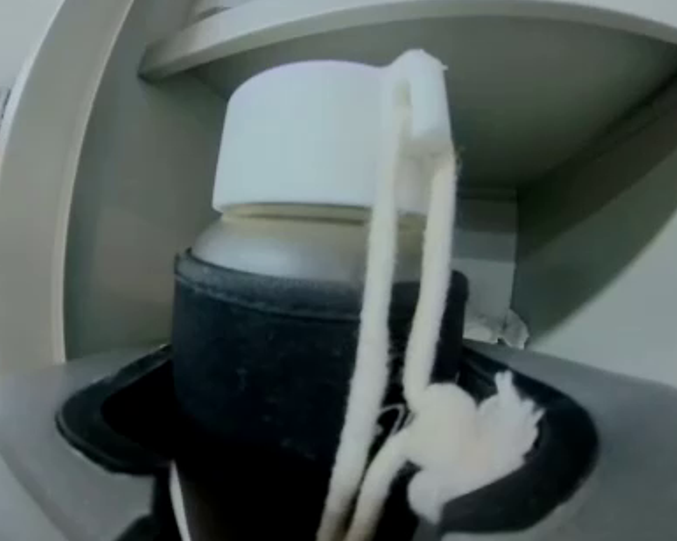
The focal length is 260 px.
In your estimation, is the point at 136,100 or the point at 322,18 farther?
the point at 136,100

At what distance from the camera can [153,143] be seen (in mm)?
113

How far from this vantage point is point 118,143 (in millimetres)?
94

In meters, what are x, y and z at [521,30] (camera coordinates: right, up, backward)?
(0.068, 0.078, -0.059)

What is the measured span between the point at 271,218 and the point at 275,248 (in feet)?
0.04

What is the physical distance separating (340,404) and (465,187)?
1.133ft

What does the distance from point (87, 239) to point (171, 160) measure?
6.6 cm

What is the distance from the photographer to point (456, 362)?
10.4cm

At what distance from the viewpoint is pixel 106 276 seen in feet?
0.35

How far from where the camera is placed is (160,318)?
144mm

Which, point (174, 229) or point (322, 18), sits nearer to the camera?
point (322, 18)

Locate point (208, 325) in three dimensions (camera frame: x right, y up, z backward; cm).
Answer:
(-4.1, -1.9, -8.0)

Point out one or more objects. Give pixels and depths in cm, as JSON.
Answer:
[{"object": "cup", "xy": [319, 295], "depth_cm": 7.4}]

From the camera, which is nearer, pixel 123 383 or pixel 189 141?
pixel 123 383

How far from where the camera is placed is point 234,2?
80mm

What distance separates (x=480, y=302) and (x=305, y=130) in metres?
0.38

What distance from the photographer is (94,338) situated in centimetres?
10.4

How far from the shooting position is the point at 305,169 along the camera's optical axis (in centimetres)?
7.8
